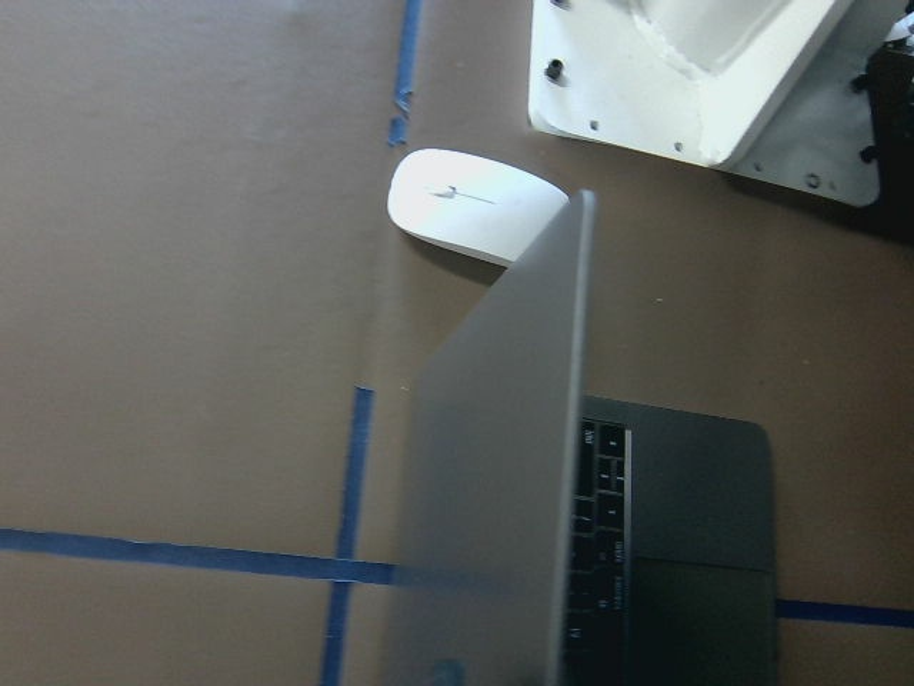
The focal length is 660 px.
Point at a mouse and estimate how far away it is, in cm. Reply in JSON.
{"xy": [474, 206], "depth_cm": 36.7}
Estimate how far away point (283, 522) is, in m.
0.322
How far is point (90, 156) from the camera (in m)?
0.343
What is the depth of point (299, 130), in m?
0.376
